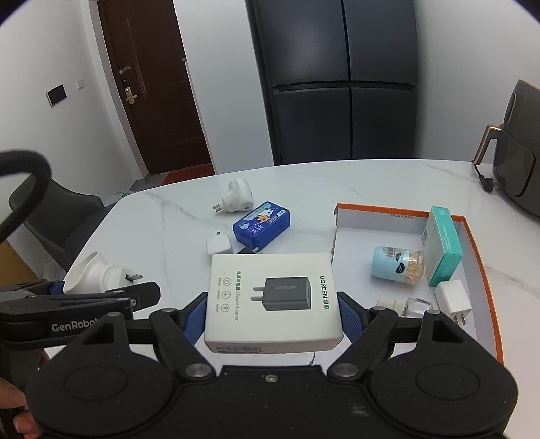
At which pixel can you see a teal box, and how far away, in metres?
(442, 247), 0.271 metres

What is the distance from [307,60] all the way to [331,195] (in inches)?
37.13

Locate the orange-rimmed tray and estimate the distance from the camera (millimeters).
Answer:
(482,277), 253 millimeters

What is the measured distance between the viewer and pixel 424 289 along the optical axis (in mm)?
307

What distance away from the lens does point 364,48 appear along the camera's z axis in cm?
94.0

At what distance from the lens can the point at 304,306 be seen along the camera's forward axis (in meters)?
0.123

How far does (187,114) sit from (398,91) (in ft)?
5.730

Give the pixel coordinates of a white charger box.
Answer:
(272, 297)

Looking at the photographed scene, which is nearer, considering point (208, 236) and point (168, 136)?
point (208, 236)

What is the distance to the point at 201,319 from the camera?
11.6 cm

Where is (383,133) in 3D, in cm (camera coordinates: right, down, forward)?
(63.6, -59.2, 124.9)

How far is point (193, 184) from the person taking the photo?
630mm

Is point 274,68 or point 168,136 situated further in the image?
point 168,136

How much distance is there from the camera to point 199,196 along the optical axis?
1.899 feet

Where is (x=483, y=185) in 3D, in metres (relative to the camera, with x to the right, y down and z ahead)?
(0.524, -0.130, 0.447)

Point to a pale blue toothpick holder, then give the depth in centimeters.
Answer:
[397,267], 30.0 centimeters

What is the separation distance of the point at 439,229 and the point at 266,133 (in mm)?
1151

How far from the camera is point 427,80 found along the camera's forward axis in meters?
0.980

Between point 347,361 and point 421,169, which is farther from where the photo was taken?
point 421,169

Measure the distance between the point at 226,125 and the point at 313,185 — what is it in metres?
0.906

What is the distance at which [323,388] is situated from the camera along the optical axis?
1.98 inches
